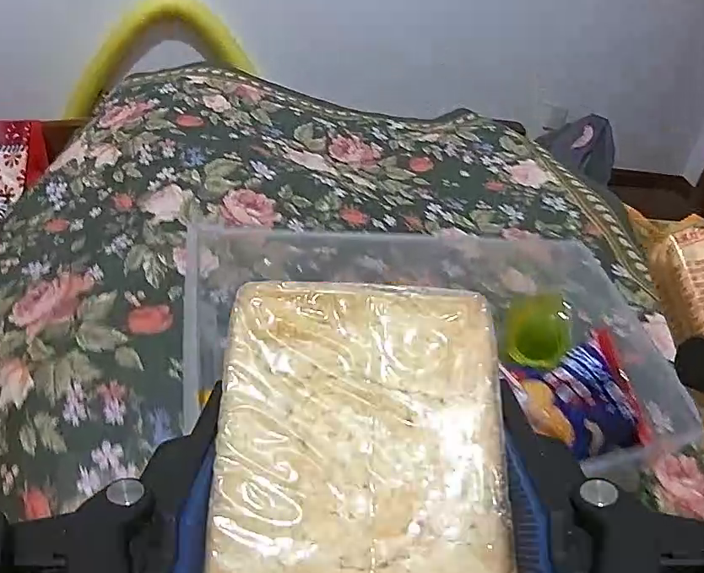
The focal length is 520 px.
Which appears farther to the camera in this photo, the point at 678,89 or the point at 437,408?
the point at 678,89

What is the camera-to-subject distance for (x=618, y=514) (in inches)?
2.73

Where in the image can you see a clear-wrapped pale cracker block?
(361,476)

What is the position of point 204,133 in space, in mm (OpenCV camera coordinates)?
(-143, -146, 473)

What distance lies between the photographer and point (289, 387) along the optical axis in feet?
0.32

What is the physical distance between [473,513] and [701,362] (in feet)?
0.36

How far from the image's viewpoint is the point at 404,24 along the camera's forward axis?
131.8cm

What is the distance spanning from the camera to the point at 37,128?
0.69 m

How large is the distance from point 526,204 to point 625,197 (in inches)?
63.72

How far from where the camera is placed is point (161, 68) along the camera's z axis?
4.062 feet

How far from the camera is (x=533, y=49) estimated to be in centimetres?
144.5

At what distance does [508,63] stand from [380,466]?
1631 mm

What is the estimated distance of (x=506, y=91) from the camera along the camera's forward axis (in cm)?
153.8

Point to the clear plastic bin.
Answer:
(227, 253)

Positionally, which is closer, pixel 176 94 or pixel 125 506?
pixel 125 506

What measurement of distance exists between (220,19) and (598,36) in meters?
1.20

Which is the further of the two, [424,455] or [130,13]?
[130,13]

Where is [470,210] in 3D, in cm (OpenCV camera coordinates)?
(12.1, -7.7, 51.8)

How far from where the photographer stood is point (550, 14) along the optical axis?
1362 millimetres
